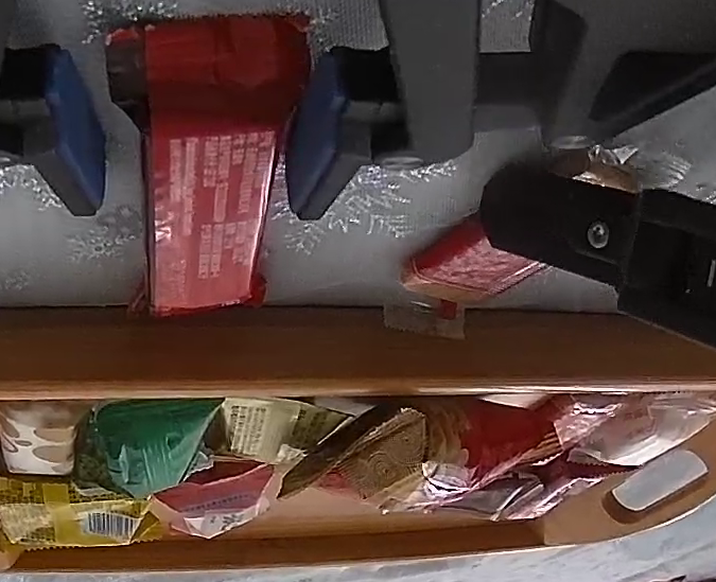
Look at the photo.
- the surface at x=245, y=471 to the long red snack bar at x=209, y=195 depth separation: 0.146 m
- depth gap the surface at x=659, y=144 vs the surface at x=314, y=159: 0.064 m
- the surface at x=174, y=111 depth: 0.118 m
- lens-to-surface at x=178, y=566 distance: 0.405 m
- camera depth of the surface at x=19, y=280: 0.188 m
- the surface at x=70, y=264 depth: 0.186 m
